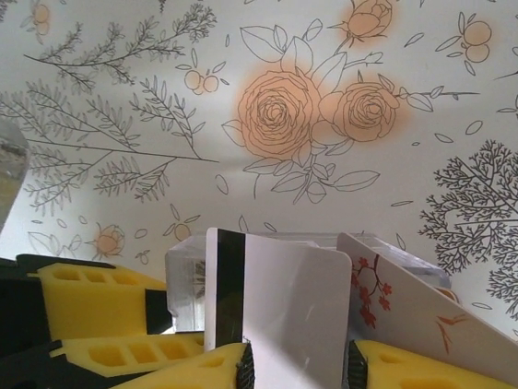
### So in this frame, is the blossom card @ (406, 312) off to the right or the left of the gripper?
right

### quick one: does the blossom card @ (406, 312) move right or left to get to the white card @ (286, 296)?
left

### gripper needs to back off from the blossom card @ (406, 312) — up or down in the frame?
down

